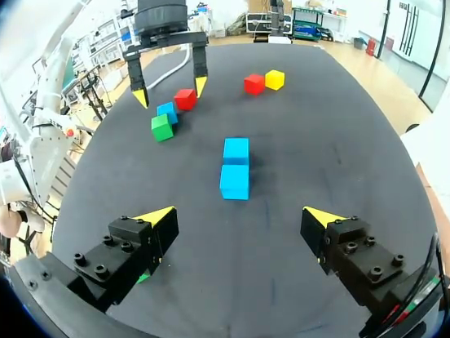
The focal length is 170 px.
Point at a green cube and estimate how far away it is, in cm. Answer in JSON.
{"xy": [161, 126], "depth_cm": 24.6}
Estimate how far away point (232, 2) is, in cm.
275.7
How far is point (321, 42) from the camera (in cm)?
309.1
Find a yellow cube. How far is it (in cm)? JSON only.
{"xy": [275, 77], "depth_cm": 32.7}
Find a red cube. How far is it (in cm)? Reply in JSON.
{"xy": [185, 98], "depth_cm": 29.6}
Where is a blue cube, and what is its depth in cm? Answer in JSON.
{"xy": [234, 187], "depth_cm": 17.5}
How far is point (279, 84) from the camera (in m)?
0.34
